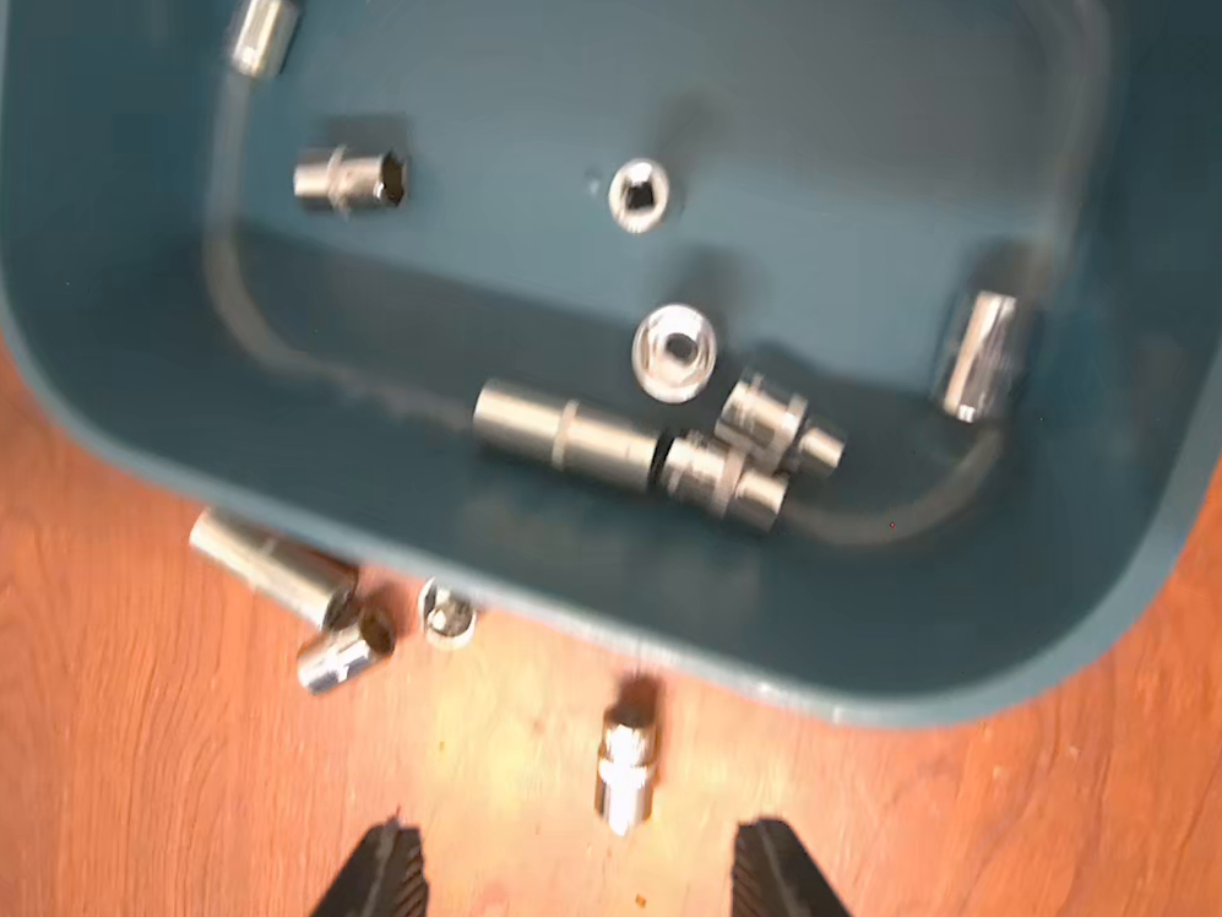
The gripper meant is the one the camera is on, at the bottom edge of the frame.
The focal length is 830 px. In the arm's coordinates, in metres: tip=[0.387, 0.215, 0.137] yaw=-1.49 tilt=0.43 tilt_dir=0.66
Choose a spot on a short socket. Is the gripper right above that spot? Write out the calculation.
Short socket: at (630, 752)
Where the gripper would land: (675, 662)
Gap right in the picture ~ -0.019 m
Gap up in the picture ~ -0.046 m
Picture right, in the arm's axes = (cos(yaw), sin(yaw)) = (cos(-1.49), sin(-1.49)) = (0.081, -0.997)
Picture up, in the arm's axes = (-sin(yaw), cos(yaw)) = (0.997, 0.081)
Move = gap right * picture right + gap up * picture up = -0.019 * (0.081, -0.997) + (-0.046) * (0.997, 0.081) = (-0.047, 0.015) m
Goal = tip + move = (0.387, 0.215) + (-0.047, 0.015) = (0.340, 0.230) m
Distance to move = sqrt((-0.047)**2 + 0.015**2) = 0.049 m
Lined up (within 0.02 m)? 0.049 >= 0.02, so no
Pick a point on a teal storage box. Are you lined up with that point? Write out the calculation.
Teal storage box: at (5, 194)
Where the gripper would land: (675, 662)
Gap right in the picture ~ -0.154 m
Gap up in the picture ~ 0.084 m
Picture right, in the arm's axes = (cos(yaw), sin(yaw)) = (cos(-1.49), sin(-1.49)) = (0.081, -0.997)
Picture up, in the arm's axes = (-sin(yaw), cos(yaw)) = (0.997, 0.081)
Move = gap right * picture right + gap up * picture up = -0.154 * (0.081, -0.997) + 0.084 * (0.997, 0.081) = (0.071, 0.160) m
Goal = tip + move = (0.387, 0.215) + (0.071, 0.160) = (0.458, 0.375) m
Distance to move = sqrt(0.071**2 + 0.160**2) = 0.175 m
Lined up (within 0.02 m)? 0.175 >= 0.02, so no
